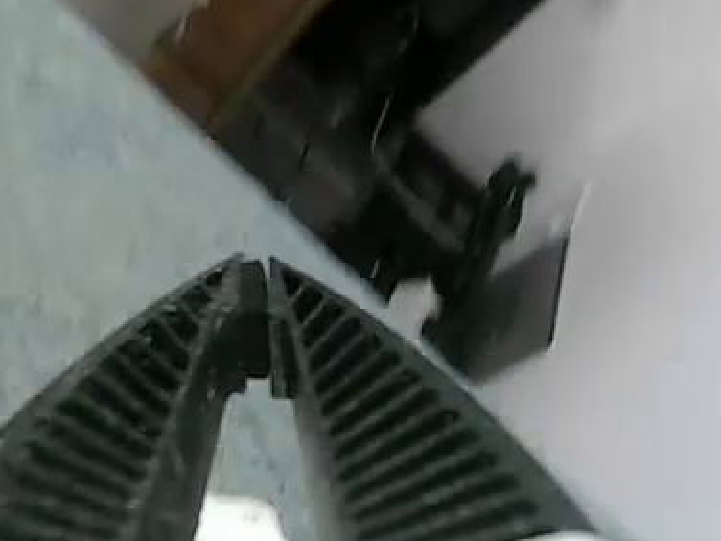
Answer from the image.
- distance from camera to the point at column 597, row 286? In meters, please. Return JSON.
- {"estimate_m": 1.32}
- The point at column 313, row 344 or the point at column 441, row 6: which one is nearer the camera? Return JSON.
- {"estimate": "point at column 313, row 344"}
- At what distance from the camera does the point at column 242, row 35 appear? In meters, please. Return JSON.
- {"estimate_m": 1.39}
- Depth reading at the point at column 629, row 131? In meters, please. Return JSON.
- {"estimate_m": 1.50}
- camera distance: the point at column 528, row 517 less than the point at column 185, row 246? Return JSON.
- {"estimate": true}
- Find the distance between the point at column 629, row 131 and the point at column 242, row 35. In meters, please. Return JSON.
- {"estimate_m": 0.67}
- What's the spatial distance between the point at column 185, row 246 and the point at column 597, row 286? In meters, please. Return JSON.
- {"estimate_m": 0.89}
